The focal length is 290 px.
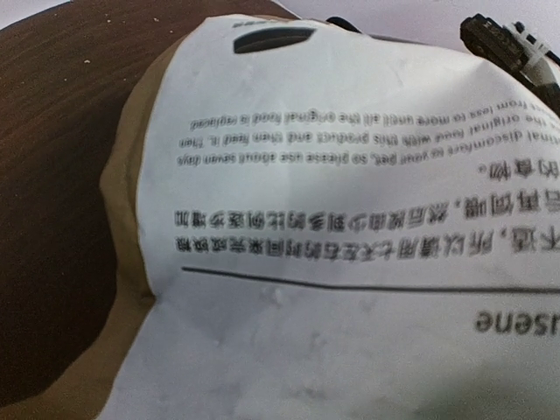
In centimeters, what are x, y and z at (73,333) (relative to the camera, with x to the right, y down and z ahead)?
(-12.6, 6.7, 13.3)

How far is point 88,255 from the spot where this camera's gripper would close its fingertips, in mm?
144

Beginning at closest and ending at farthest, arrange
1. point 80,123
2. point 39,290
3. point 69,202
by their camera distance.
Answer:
point 39,290, point 69,202, point 80,123

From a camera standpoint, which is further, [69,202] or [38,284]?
[69,202]

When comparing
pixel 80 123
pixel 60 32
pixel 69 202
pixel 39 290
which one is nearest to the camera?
pixel 39 290

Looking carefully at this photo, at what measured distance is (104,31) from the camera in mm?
239

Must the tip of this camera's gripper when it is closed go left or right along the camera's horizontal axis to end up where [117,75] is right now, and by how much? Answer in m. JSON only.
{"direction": "left", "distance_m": 0.159}

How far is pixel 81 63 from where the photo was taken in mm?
212

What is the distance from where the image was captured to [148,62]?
0.791 ft

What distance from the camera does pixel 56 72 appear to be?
19.7cm

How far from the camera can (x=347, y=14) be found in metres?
0.40

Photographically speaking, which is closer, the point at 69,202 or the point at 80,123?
the point at 69,202

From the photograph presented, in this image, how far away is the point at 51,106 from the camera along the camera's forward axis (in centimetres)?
18.2

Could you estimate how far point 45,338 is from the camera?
124mm

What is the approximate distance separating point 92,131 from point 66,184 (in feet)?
0.16

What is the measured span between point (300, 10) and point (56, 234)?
1.576 ft

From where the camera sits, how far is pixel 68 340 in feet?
0.42

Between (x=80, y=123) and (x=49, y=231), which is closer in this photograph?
(x=49, y=231)

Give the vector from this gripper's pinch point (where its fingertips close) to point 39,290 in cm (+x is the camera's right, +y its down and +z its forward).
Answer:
(-15.3, -0.9, 4.0)

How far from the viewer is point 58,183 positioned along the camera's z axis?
6.45 inches

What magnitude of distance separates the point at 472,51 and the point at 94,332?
1.079ft

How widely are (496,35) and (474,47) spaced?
29 millimetres

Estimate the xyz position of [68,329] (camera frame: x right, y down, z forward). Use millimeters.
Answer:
(-129, 65, 132)

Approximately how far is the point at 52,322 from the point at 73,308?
0.69 inches

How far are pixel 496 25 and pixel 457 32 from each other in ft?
0.85

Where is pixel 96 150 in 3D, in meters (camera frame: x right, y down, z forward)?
(-0.143, -0.051, 0.186)
